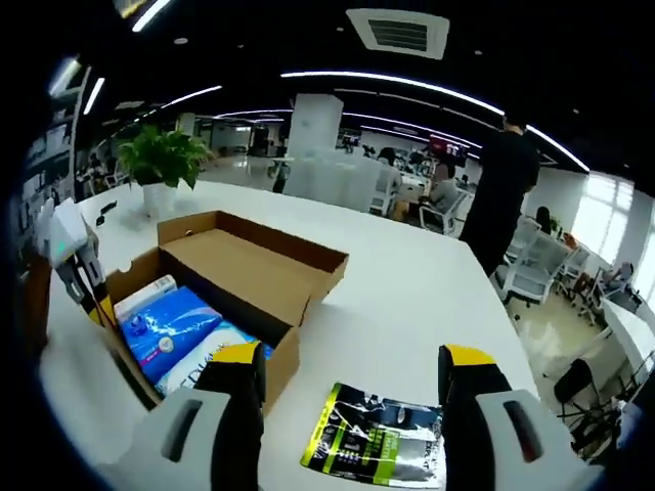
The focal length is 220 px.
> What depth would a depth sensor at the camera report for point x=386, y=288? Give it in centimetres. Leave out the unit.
45
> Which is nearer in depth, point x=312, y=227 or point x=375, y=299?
point x=375, y=299
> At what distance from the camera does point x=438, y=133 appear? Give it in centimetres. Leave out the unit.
411
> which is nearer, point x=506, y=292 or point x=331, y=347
point x=331, y=347
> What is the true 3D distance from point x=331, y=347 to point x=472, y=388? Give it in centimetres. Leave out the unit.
26
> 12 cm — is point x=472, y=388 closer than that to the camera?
yes
